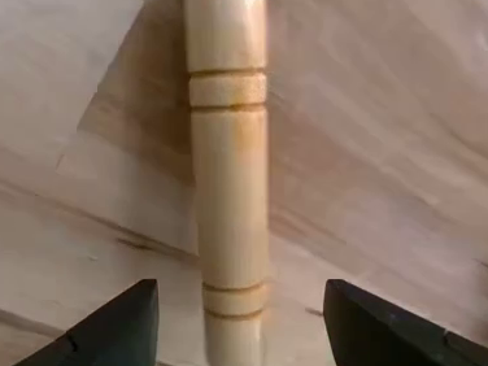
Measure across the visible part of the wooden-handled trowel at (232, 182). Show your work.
Real span ≈ 1.7 cm
Endpoints: (194, 184), (267, 182)
Span in the image = √((267 − 194)² + (184 − 182)²) = 73 px
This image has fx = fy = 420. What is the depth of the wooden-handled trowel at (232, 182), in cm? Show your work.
Depth = focal length × real span ÷ span in the image = 420 × 1.7 ÷ 73 = 9.8 cm
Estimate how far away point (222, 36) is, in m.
0.084
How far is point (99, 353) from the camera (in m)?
0.066
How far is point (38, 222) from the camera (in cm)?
11.0
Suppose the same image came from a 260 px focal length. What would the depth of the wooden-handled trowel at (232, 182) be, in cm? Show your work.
Depth = focal length × real span ÷ span in the image = 260 × 1.7 ÷ 73 = 6.1 cm
